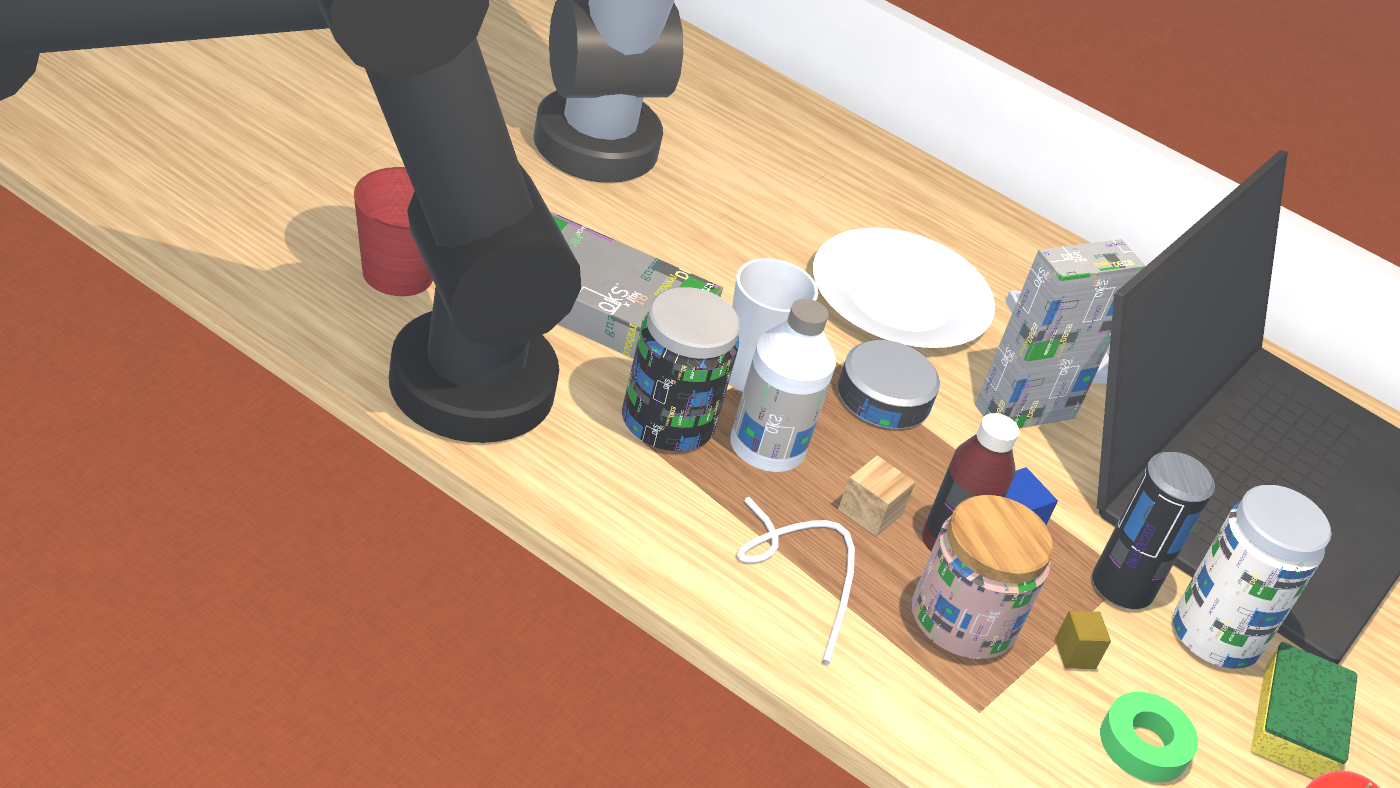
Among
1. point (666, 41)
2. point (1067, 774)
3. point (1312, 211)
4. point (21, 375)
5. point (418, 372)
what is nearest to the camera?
point (1067, 774)

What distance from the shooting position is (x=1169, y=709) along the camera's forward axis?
4.359ft

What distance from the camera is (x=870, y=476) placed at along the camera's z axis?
4.668ft

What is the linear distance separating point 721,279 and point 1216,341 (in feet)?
1.485

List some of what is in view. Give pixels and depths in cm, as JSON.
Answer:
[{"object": "jar", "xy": [1252, 576], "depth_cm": 133.0}]

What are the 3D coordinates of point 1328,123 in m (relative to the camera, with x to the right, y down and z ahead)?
(1.269, -0.546, 3.572)

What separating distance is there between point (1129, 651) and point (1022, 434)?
0.803 feet

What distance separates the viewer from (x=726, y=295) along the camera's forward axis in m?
1.625

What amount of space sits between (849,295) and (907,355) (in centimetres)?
12.3

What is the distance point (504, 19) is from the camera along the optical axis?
1905mm

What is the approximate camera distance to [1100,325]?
1.510m

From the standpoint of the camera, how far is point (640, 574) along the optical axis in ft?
4.424

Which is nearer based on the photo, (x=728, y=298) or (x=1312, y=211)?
(x=728, y=298)

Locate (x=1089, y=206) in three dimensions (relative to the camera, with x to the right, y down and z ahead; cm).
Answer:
(39.5, -19.0, 179.3)

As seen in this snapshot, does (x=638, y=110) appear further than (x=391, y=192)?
Yes

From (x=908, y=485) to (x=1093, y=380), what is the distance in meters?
0.300

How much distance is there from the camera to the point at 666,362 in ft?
4.562

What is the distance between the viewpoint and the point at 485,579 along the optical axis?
2231mm
